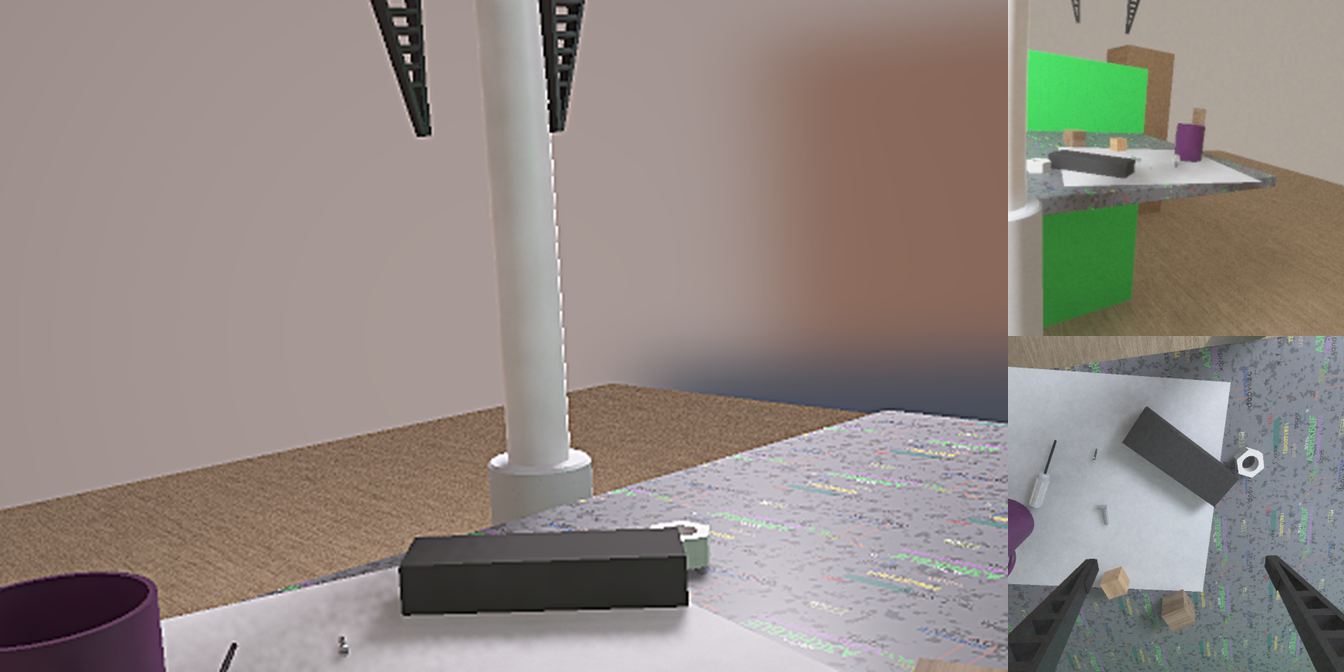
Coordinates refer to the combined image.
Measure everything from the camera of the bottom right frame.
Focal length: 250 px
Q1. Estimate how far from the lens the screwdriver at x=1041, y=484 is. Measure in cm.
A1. 39.0

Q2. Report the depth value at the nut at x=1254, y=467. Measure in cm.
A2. 39.2

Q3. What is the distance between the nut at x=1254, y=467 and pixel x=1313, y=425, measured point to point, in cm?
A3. 10.5

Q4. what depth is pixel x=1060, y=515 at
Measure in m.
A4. 0.434

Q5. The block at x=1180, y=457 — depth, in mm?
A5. 364

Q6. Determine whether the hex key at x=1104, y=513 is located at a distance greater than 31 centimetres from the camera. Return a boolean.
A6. True

